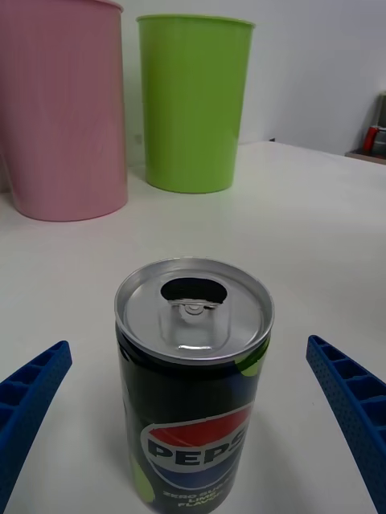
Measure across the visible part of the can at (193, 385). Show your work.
Physical size ≈ 4.5 cm
Endpoints: (122, 385), (256, 385)
Apparent size = 256 - 122 = 134 px
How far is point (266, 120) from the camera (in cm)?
84.0
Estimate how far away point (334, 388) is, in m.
0.119
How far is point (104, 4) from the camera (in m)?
0.306
